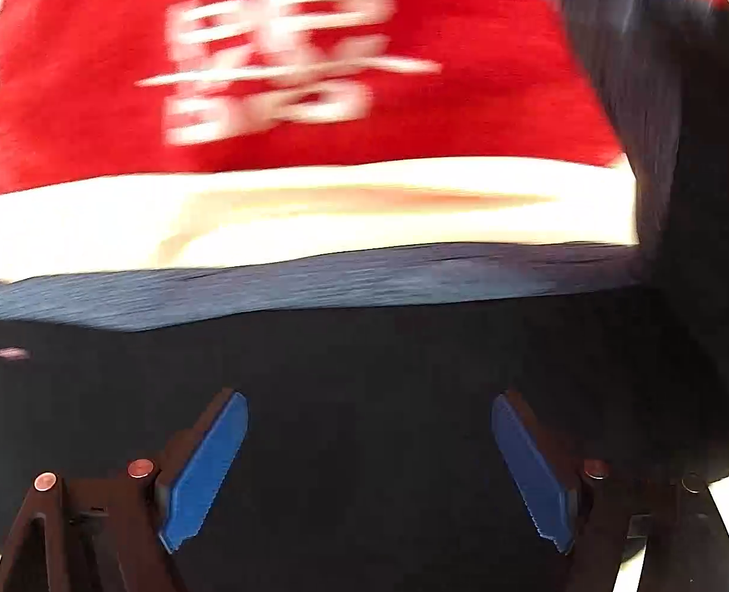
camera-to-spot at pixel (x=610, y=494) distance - 2.3 inches
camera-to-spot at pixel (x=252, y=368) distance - 7.5 inches
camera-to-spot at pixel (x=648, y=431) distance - 6.5 inches
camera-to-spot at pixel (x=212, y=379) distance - 7.4 inches
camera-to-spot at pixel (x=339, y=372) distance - 7.5 inches
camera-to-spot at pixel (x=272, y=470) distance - 6.6 inches
